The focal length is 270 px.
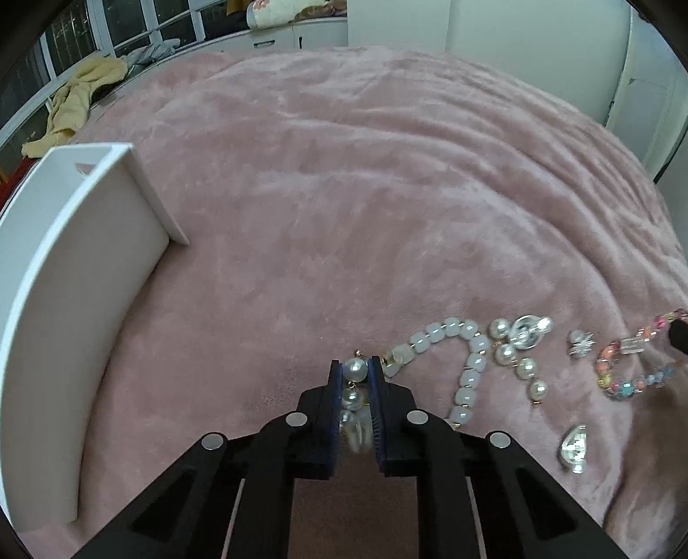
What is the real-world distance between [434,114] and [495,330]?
237 millimetres

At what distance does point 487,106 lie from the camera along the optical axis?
247mm

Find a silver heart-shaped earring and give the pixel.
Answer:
(574,449)

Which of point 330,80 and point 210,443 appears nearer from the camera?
point 210,443

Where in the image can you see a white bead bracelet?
(469,374)

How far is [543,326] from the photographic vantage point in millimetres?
121

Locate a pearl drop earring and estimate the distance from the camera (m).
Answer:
(526,369), 0.116 m

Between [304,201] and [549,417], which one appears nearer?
[549,417]

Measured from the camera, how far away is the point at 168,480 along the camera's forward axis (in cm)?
4.4

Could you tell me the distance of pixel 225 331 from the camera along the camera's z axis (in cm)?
14.0

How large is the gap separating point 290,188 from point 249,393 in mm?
143

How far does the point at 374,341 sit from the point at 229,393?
0.080 metres

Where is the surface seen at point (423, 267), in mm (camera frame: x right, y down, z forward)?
(46, -7, 151)

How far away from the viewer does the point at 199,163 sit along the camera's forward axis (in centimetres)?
22.0

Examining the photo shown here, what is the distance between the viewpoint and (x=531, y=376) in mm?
115

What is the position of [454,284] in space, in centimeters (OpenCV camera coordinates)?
(6.2, 0.2, 14.5)

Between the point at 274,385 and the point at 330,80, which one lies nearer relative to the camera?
the point at 274,385

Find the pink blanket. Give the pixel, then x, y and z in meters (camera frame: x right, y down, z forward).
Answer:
[370,194], at (0.018, -0.060, 0.183)

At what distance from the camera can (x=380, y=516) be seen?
0.087 m

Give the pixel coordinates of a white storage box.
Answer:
(79, 277)

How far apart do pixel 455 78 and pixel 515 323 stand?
392 mm

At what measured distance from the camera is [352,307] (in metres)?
0.143
